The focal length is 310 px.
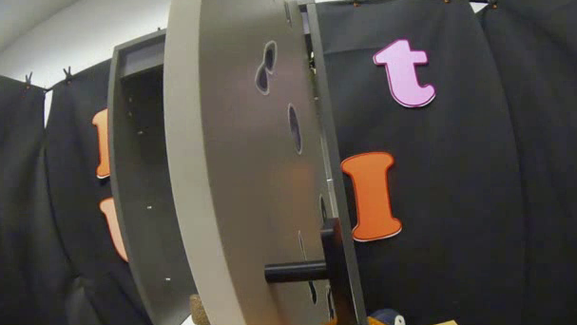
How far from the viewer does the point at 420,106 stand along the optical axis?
87.1cm

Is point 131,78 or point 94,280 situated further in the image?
point 94,280

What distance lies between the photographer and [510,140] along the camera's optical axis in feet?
2.608

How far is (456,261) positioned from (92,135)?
1347 millimetres

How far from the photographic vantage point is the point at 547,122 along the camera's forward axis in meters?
0.715

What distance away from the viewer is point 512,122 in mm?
827

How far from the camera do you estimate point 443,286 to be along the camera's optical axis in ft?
2.611

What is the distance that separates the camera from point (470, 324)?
0.752 meters

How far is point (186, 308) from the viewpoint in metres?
0.567

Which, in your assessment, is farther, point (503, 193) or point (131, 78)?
point (503, 193)

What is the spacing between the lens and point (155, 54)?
534 mm

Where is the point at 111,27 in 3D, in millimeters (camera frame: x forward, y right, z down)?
(1197, -896, -766)

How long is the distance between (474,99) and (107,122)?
973 millimetres

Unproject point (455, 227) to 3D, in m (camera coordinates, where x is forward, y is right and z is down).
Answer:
(0.811, 0.493, 0.218)

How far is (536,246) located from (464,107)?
0.570m

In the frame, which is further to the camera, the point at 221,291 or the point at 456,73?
the point at 456,73

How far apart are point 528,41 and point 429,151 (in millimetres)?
599
